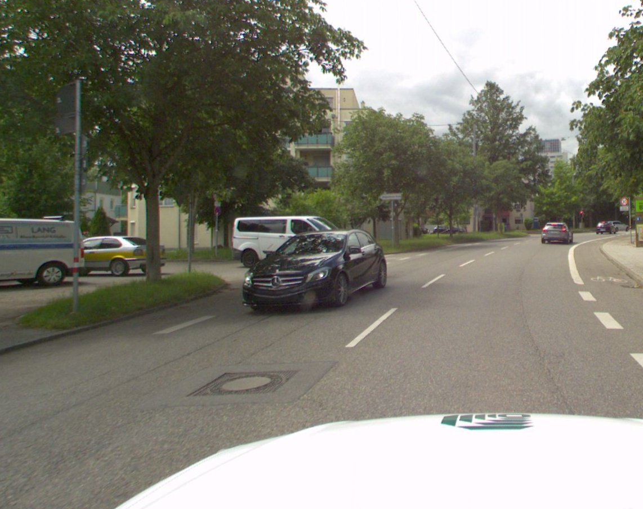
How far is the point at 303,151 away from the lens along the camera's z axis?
5024 cm

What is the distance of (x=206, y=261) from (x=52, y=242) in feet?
32.5

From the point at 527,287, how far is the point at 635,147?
6.39m

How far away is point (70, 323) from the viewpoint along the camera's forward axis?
10826 mm

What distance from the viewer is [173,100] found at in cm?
1442

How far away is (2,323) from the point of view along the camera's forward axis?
1191 cm

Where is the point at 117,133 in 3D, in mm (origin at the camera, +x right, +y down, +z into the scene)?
(-5251, -3348, 16969)

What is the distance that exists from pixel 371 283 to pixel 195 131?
678 cm

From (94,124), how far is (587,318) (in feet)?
43.3

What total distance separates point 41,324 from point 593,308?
931 cm

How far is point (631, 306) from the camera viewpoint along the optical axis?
8979 millimetres

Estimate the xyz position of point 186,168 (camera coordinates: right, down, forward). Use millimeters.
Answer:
(-3611, -2463, 17277)

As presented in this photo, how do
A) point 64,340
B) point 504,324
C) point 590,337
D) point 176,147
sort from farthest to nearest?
point 176,147 > point 64,340 > point 504,324 > point 590,337

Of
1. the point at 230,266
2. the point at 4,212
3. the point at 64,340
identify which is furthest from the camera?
the point at 230,266

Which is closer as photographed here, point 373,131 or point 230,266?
point 230,266

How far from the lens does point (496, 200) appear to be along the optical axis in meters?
54.7

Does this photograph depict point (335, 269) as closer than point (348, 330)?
No

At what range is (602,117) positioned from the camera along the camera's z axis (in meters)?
15.3

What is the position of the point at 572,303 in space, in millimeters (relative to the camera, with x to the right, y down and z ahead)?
(4738, 978, 9661)

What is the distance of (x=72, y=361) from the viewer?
825 cm

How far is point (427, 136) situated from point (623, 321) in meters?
26.8

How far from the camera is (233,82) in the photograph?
13128 mm

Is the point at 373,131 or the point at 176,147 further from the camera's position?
the point at 373,131
